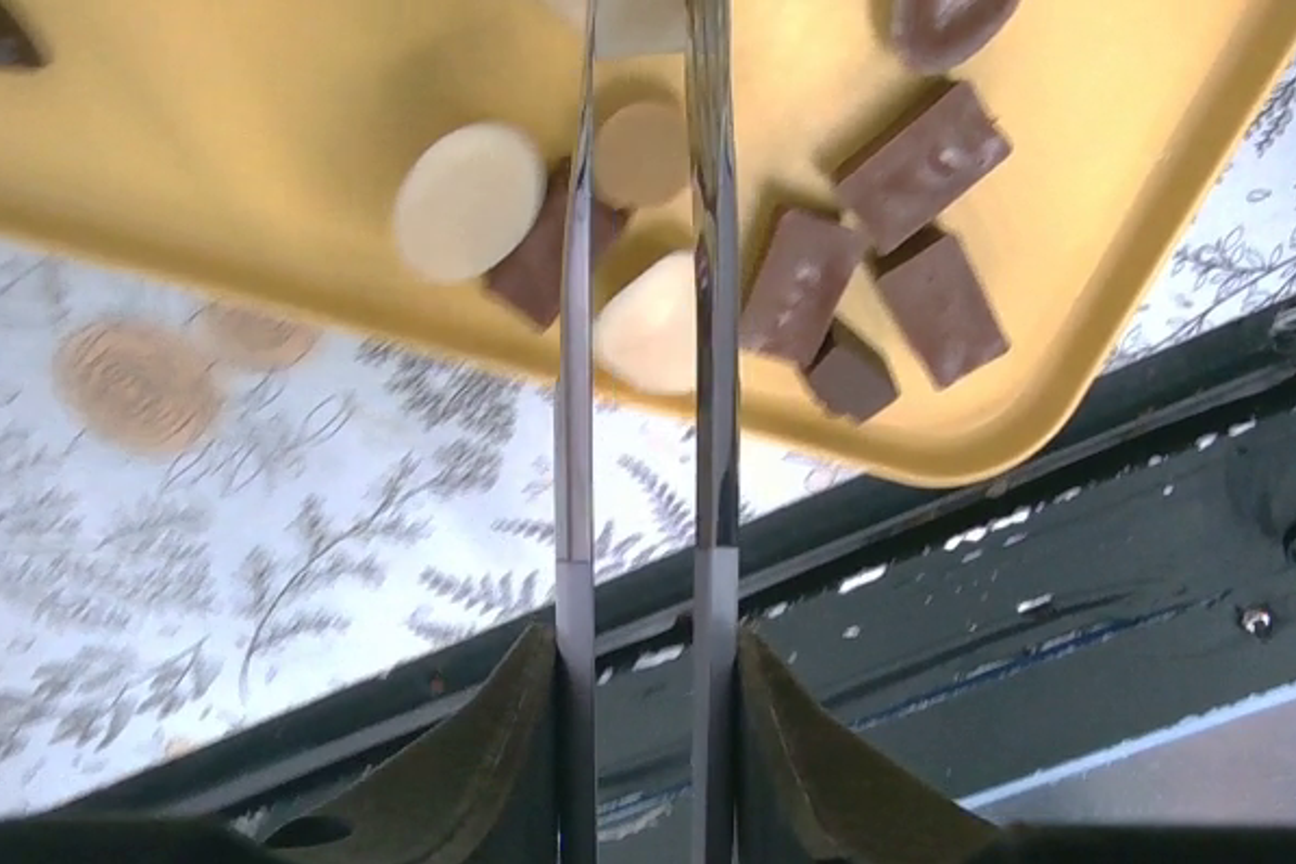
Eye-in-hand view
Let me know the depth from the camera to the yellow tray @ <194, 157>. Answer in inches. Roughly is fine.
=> 8 inches.
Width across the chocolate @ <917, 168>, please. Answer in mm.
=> 21 millimetres.
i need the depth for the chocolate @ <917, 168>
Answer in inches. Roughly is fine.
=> 8 inches.
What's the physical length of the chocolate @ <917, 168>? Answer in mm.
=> 34 millimetres.
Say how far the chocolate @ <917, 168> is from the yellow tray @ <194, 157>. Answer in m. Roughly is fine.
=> 0.16 metres.
